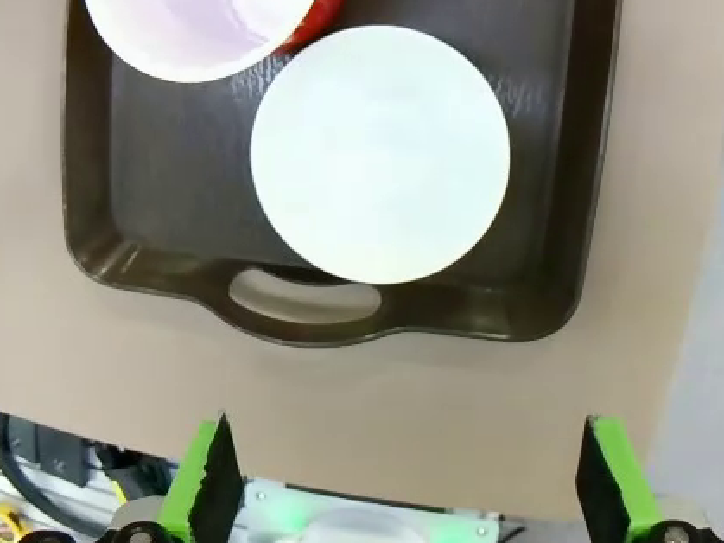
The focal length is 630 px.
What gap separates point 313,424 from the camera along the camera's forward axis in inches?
14.96

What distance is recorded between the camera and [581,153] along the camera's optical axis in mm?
288

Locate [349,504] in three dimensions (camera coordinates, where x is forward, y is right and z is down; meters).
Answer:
(0.559, -0.013, 0.217)

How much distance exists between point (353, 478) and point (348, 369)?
0.078m

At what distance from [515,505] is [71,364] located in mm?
312

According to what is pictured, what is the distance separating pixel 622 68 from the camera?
0.286 m

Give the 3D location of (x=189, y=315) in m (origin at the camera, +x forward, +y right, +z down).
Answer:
(0.373, -0.105, 0.027)

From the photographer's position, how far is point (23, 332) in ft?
1.325

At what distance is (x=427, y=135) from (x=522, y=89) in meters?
0.068

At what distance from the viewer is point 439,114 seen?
10.28 inches

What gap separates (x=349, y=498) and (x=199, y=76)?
451mm

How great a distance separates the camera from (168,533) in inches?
3.86

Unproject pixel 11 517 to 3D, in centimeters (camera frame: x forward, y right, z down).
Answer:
(67.2, -44.9, 31.3)

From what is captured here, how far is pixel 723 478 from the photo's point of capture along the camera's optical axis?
4.507 ft

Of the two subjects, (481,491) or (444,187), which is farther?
(481,491)

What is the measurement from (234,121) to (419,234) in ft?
0.409

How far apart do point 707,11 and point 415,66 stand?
16.1 cm

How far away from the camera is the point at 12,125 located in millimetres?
356

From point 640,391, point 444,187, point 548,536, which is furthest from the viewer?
point 548,536

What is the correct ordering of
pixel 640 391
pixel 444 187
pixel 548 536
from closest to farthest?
pixel 444 187 < pixel 640 391 < pixel 548 536

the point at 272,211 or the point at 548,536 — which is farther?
the point at 548,536

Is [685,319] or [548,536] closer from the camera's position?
[685,319]

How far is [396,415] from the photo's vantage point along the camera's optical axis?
0.367 m
